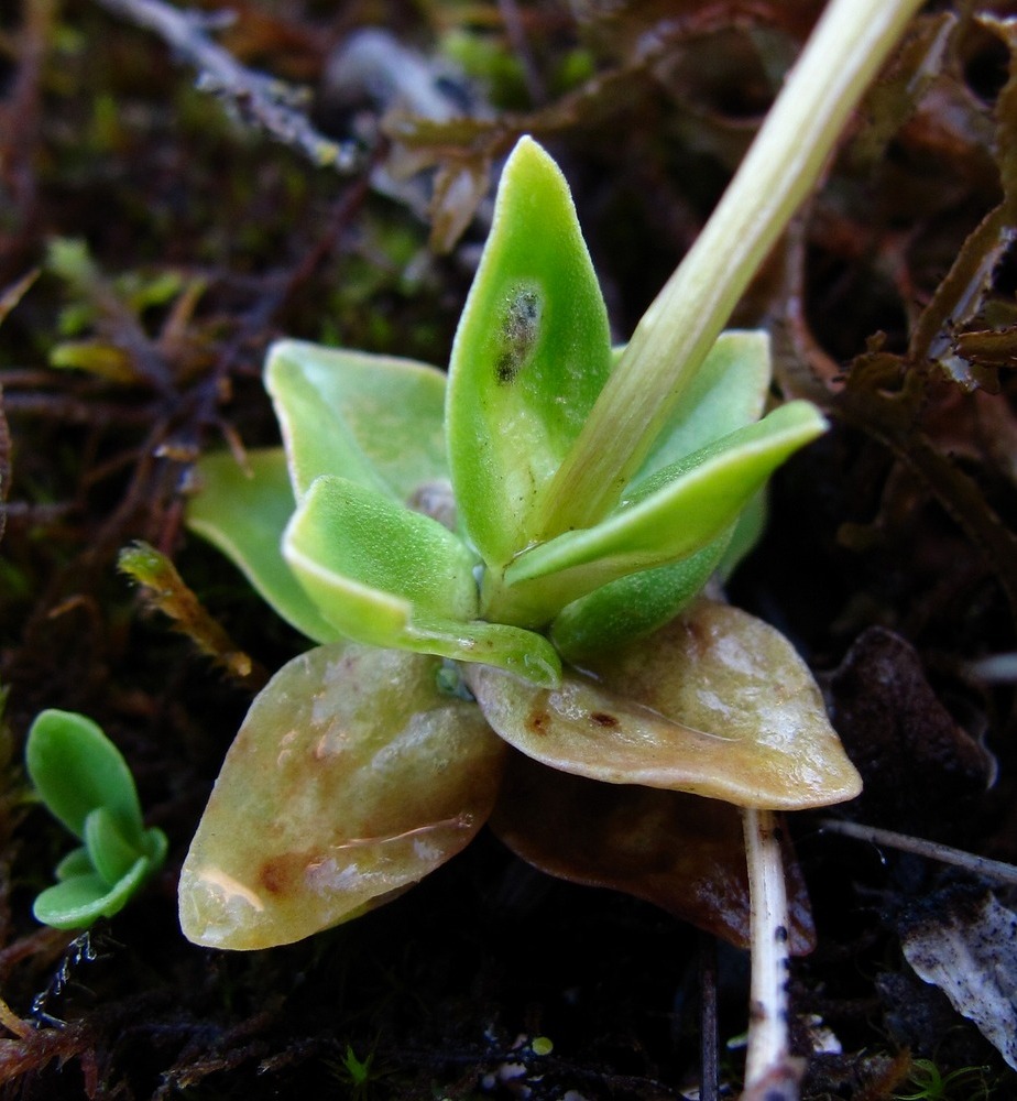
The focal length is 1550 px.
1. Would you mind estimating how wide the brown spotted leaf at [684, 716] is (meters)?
Roughly 0.006 meters
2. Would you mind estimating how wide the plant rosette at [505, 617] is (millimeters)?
Roughly 23 millimeters
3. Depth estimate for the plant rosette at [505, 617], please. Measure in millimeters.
Roughly 51 millimeters
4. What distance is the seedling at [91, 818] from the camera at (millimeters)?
Roughly 52 millimeters
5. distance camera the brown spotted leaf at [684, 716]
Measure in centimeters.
Roughly 5.0 centimeters
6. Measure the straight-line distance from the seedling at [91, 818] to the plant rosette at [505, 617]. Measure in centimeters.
Roughly 1.6 centimeters
